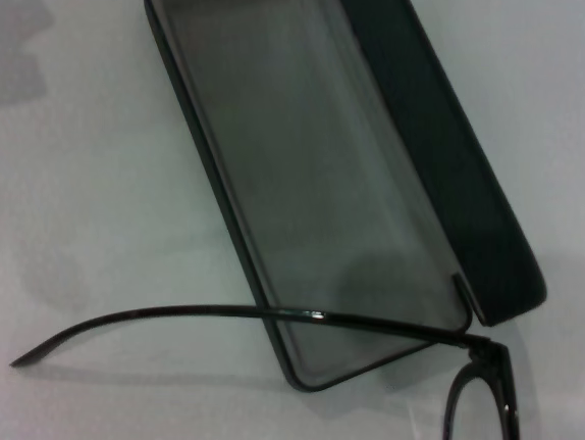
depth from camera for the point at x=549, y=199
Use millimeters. 259 mm.
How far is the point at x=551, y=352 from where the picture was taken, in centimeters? 24.2 cm.
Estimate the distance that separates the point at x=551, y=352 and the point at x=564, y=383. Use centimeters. 1.2 cm.
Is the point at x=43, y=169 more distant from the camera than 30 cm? Nope.
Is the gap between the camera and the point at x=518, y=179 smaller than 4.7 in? Nope.
